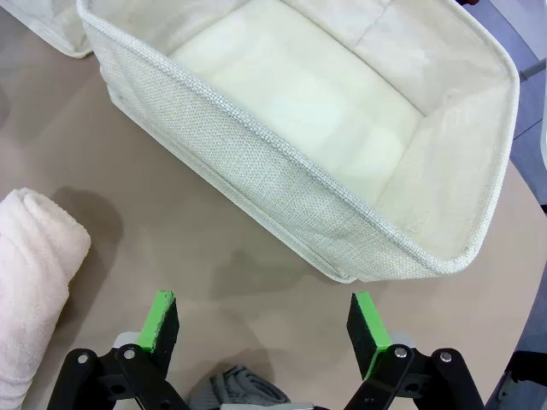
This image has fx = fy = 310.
I want to know how far the pink towel at x=30, y=266 is from the camera. Write "null" for anything that's not in the picture.
15.2cm
What's the camera's distance to the surface at x=515, y=153?
116.9cm
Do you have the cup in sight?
no
